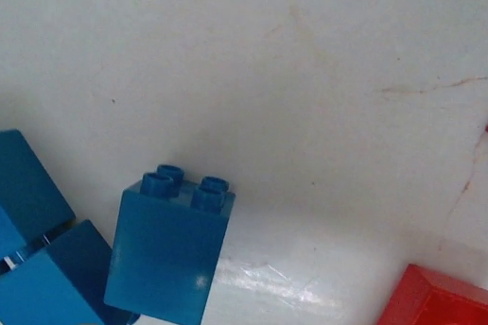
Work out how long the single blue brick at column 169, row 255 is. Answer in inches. around 2.0 inches
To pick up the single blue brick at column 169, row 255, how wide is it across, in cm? around 3.2 centimeters
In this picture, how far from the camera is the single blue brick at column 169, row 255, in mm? around 111 millimeters
